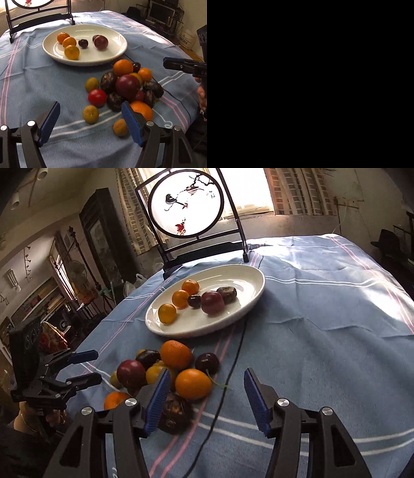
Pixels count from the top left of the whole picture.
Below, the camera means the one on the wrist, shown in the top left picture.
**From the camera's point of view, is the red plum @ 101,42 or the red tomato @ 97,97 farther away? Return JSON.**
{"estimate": "red plum"}

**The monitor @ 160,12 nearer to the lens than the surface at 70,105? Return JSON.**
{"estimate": false}

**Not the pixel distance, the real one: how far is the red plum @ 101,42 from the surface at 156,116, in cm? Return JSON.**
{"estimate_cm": 23.0}

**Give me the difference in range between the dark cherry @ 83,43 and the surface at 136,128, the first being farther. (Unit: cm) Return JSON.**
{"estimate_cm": 20.0}

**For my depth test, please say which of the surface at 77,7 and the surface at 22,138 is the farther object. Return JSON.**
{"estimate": "surface at 77,7"}

